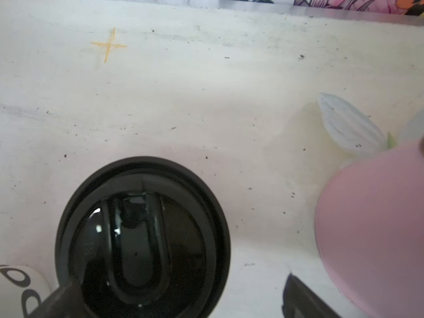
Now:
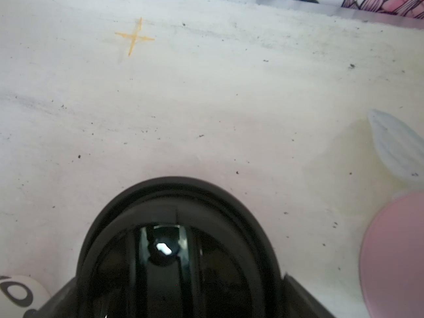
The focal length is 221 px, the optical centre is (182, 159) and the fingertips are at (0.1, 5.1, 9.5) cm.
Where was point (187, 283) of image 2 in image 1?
[154, 239]
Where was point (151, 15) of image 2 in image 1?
[124, 24]
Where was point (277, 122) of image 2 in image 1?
[239, 110]
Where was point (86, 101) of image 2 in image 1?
[69, 106]
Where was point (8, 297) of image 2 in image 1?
[8, 278]
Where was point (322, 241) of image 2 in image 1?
[282, 210]
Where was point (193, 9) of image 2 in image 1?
[161, 16]
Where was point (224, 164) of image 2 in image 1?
[195, 151]
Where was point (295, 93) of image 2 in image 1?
[254, 84]
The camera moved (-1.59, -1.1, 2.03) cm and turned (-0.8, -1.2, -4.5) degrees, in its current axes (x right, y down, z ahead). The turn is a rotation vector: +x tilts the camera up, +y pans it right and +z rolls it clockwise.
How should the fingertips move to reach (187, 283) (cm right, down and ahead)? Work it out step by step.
In image 1: (154, 239)
Lens distortion: small
Corrected for the turn = (154, 239) rotated by (0.8, 1.2, 4.5) degrees = (153, 233)
Shift in y = 233 − 283 = -50 px
Pixels from centre = 233 − 159 = 74 px
Depth = (focal length × move down − pixels from centre × move ahead) ÷ shift = (221 × (-1.1) − 74 × 2.03) ÷ (-50) = (-243.1 − 150.22) ÷ (-50) = -393.32 ÷ (-50) = 7.9 cm
Right of the camera ≈ 0.2 cm
Down from the camera ≈ 4.1 cm
Offset = (right, down, depth) − fingertips = (0.2, 4.1, 7.9) − (0.1, 5.1, 9.5) = (0.1, -1.0, -1.6) cm
Between the fingers? maybe
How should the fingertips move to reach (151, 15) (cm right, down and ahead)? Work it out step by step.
In image 1: (124, 24)
Lens distortion: small, but non-square pixels can throw off triangulation
Depth by eye ≈ 20.3 cm
Right of the camera ≈ -2.8 cm
Down from the camera ≈ -12.4 cm
Offset = (right, down, depth) − fingertips = (-2.8, -12.4, 20.3) − (0.1, 5.1, 9.5) = (-2.9, -17.5, 10.8) cm
Between the fingers? no
